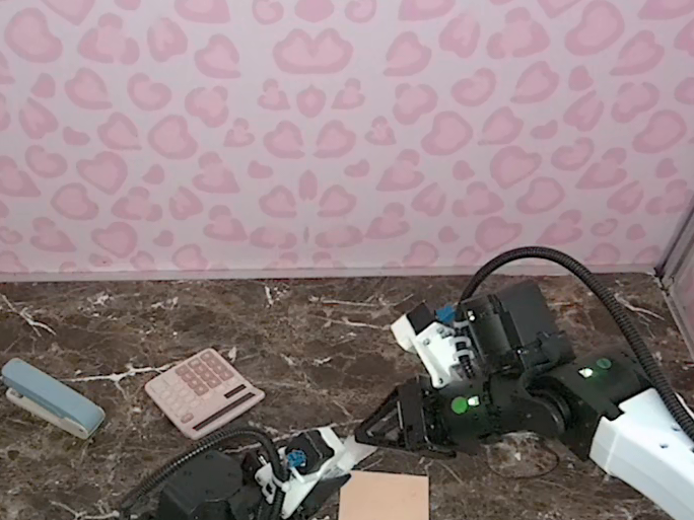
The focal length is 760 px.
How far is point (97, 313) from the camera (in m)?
1.188
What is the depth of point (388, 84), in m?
1.021
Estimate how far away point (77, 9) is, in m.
0.940
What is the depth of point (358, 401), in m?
1.075
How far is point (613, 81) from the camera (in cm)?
101.6
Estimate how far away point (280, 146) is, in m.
1.088
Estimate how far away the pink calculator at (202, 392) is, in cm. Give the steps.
Actual span ≈ 12.0 cm
Endpoints: (164, 412), (239, 371)
Span in pixels = sqrt((239 - 164)^2 + (412 - 371)^2) = 85 px
Distance = focal length * actual span / span in pixels = 760 * 12.0 / 85 = 107.3 cm
